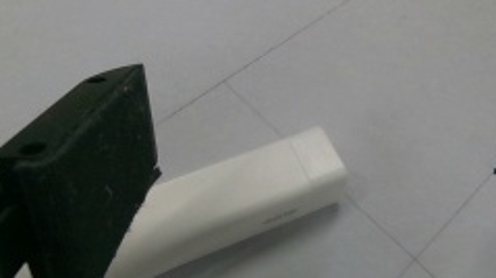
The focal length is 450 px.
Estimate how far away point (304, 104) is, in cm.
16.6
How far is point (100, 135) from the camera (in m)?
0.079
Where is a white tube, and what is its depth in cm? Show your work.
Location: (252, 191)
Edge pixels: (181, 176), (212, 251)
Size in pixels = sqrt((212 - 181)^2 + (251 - 176)^2) = 81 px
True size ≈ 2.3 cm
Depth = focal length * true size / size in pixels = 450 * 2.3 / 81 = 12.8 cm
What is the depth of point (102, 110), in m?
0.080
